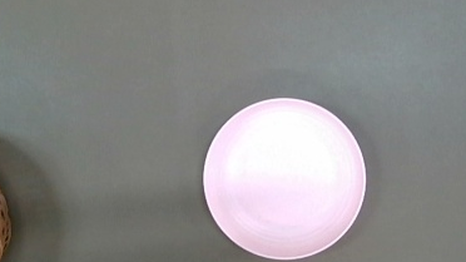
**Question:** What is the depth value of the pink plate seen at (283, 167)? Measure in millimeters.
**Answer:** The pink plate seen at (283, 167) sits about 606 mm away.

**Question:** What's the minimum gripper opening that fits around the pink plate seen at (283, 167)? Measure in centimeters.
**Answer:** Around 19.7 cm across.

